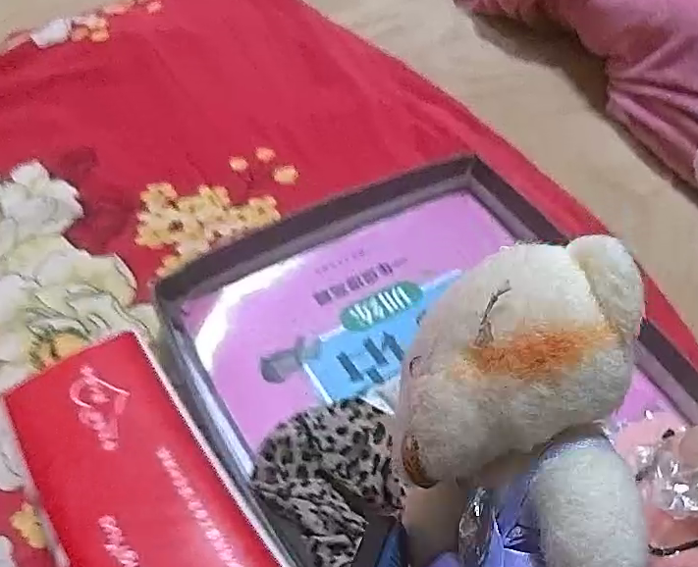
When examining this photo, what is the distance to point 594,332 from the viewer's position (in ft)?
0.306

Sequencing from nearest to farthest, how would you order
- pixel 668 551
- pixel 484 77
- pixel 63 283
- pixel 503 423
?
pixel 503 423 → pixel 668 551 → pixel 63 283 → pixel 484 77

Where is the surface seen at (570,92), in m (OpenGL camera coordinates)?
(0.199, 0.187, -0.529)

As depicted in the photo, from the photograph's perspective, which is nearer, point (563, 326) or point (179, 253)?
point (563, 326)

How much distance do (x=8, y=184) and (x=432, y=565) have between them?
455 mm

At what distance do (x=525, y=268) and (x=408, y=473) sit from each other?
4.2 cm

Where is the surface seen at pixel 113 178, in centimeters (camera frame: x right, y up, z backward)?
(-18.0, 8.2, -43.0)

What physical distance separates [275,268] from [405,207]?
0.311 feet

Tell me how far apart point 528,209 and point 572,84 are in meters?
0.243

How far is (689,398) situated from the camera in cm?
29.4

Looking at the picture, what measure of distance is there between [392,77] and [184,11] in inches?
10.04

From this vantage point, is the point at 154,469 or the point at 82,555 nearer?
the point at 82,555

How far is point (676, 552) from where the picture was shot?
0.756 ft

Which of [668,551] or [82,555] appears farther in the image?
[668,551]

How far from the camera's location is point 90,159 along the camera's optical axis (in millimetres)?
442

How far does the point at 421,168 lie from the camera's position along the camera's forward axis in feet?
1.268

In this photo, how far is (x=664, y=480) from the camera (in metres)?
0.247

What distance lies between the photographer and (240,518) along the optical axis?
19.8cm

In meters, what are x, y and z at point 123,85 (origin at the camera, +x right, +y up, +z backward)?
(-0.209, 0.179, -0.501)

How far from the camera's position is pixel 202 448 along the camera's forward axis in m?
0.217

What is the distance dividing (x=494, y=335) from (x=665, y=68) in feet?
1.452

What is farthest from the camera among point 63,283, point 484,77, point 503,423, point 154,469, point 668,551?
point 484,77

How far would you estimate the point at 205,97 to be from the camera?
488 mm
